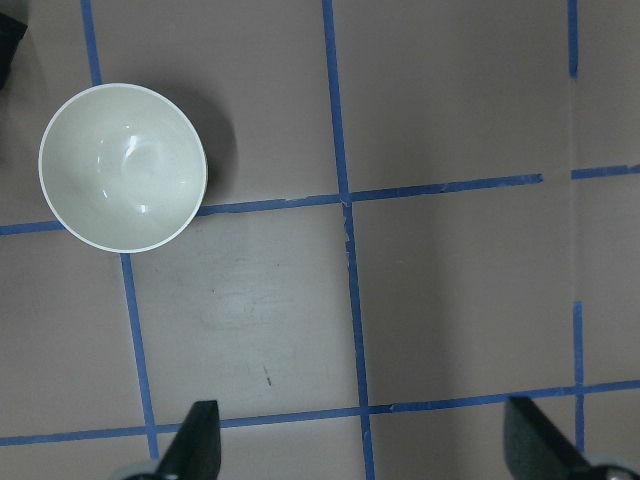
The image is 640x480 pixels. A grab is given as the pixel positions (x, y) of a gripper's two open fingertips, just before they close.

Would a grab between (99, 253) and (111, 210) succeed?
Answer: Yes

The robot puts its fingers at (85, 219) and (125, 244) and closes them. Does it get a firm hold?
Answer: No

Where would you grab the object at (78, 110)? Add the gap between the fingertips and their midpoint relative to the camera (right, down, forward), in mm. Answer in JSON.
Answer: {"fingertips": [[50, 108], [111, 135]], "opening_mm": 64, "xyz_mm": [-236, -117, 453]}

